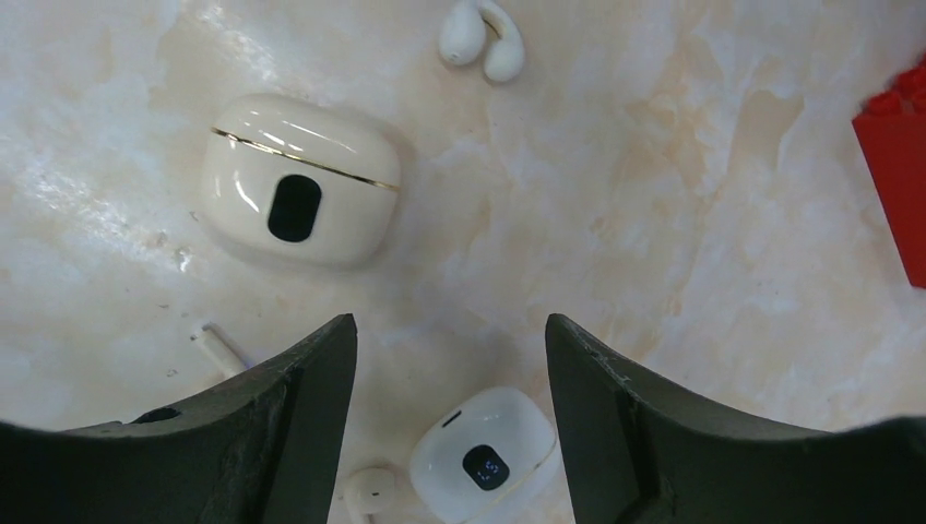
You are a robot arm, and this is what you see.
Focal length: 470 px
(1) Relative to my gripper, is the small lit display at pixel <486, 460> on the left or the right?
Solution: Right
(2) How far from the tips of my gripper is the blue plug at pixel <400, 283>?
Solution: I don't see any blue plug in this image.
